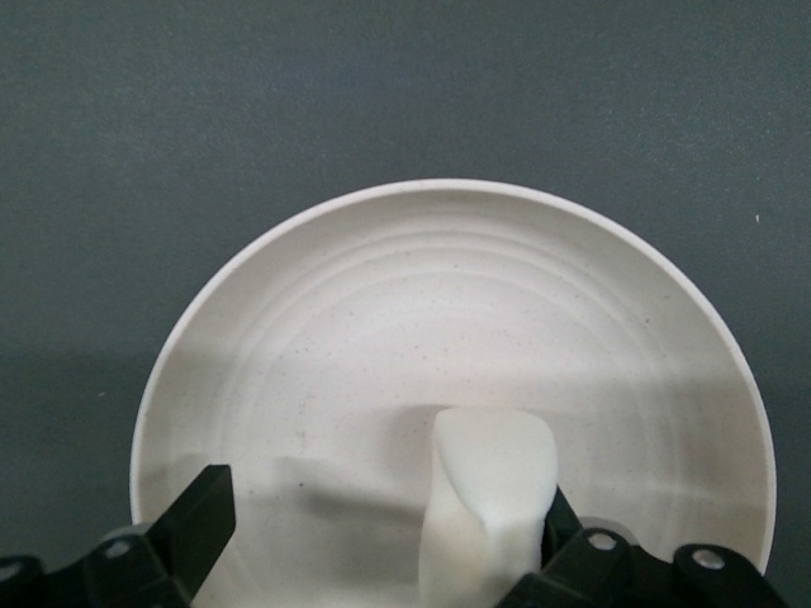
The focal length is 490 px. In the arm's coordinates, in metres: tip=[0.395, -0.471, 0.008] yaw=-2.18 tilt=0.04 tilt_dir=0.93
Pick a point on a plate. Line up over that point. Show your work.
Plate: pixel (401, 303)
Spot straight below the gripper: (382, 478)
Offset right in the image ≈ 0.008 m
Offset up in the image ≈ 0.064 m
Image right, in the arm's axes = (cos(yaw), sin(yaw)) = (cos(-2.18), sin(-2.18)) = (-0.572, -0.820)
Image up, in the arm's axes = (-sin(yaw), cos(yaw)) = (0.820, -0.572)
Move = offset right × image right + offset up × image up = 0.008 × (-0.572, -0.820) + 0.064 × (0.820, -0.572) = (0.048, -0.043) m
Target = tip + move = (0.395, -0.471) + (0.048, -0.043) = (0.443, -0.514) m
Length of the move = √(0.048² + (-0.043)²) = 0.064 m
Lined up to begin with (within 0.02 m)? 0.064 ≥ 0.02, so no
